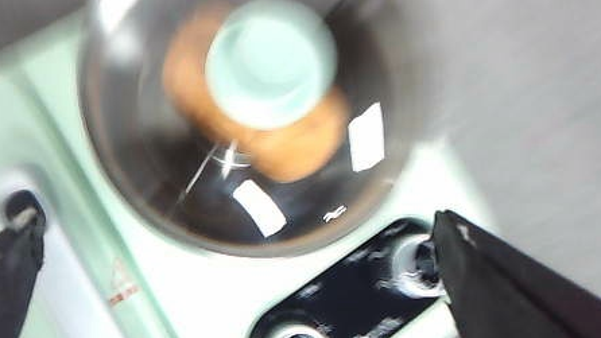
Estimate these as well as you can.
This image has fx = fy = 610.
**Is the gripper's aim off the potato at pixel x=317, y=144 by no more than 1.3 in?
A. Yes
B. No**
B. No

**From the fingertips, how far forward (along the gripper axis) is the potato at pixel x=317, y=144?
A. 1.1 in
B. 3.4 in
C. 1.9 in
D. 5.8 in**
D. 5.8 in

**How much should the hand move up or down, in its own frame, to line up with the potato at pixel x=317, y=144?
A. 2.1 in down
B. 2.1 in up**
A. 2.1 in down

